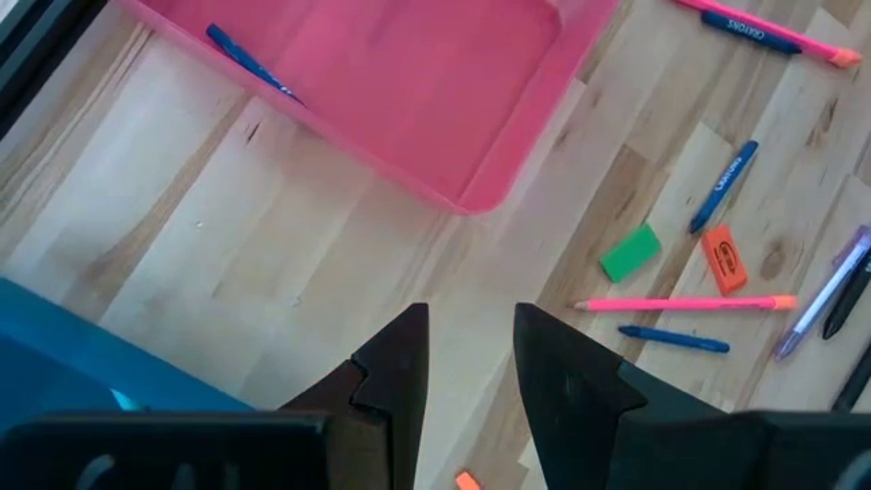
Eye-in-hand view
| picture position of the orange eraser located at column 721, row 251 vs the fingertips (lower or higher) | higher |
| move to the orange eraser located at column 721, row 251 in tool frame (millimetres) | right by 195, down by 54, forward by 202 |
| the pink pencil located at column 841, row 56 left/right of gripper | right |
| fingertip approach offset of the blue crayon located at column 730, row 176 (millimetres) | 226 |
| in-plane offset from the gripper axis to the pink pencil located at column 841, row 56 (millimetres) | right by 307, up by 81 |
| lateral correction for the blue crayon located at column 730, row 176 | right |
